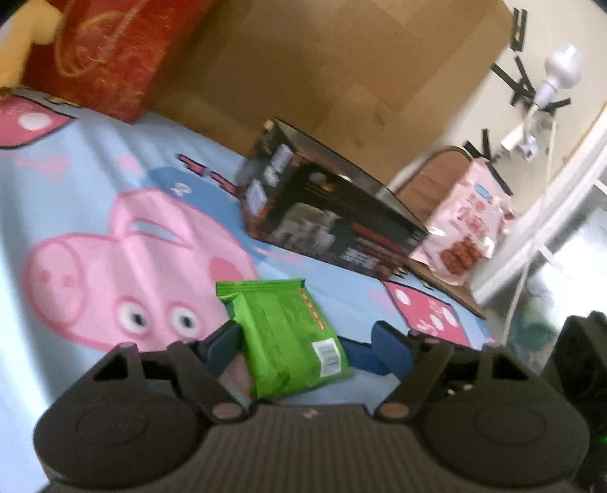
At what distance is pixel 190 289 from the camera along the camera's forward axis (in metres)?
0.155

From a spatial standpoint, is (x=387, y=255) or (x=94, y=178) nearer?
(x=94, y=178)

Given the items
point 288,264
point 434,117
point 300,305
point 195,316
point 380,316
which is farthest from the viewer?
point 434,117

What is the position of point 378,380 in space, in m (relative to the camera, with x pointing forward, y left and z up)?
(0.199, -0.052, -0.091)

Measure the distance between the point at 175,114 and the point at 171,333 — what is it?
331 mm

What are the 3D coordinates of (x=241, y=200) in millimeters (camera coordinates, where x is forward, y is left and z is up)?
(261, 66, 58)

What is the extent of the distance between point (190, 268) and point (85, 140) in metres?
0.161

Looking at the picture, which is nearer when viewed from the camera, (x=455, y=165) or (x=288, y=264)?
(x=288, y=264)

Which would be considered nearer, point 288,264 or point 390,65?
point 288,264

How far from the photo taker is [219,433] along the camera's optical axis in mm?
51

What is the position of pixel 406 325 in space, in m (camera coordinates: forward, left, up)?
(0.291, -0.105, -0.070)

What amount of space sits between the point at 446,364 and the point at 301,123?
0.396m

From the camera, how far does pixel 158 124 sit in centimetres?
27.9

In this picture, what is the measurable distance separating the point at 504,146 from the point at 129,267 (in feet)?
2.004

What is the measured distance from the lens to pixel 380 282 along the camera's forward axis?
0.327 m

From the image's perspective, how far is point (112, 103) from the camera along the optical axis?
217 mm

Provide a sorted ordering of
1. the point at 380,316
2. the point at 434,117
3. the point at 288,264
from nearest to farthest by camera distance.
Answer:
the point at 288,264 < the point at 380,316 < the point at 434,117

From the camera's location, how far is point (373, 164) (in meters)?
0.455

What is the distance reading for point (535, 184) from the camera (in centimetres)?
53.0

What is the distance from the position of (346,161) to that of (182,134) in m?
0.209

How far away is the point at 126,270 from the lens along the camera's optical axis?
133 millimetres

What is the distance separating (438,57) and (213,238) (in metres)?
0.415

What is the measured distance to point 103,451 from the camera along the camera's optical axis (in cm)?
3.6
